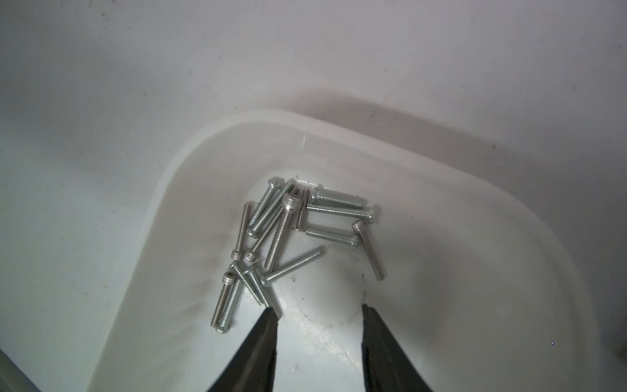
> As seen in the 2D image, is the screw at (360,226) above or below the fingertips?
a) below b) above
b
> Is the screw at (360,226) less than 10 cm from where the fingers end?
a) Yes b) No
a
